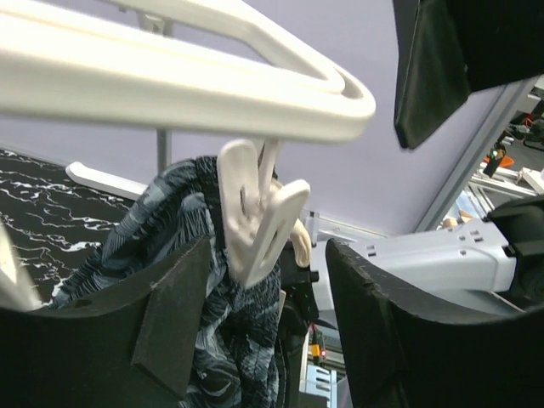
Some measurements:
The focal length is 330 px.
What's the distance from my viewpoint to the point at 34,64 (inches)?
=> Roughly 2.6 in.
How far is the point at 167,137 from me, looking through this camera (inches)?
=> Roughly 20.0 in.
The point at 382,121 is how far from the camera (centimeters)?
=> Roughly 56.9 cm.
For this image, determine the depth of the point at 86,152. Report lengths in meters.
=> Roughly 0.663 m.
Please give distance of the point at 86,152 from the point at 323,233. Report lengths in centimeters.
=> Roughly 50.3 cm.
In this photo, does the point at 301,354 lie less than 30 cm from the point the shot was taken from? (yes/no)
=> No.
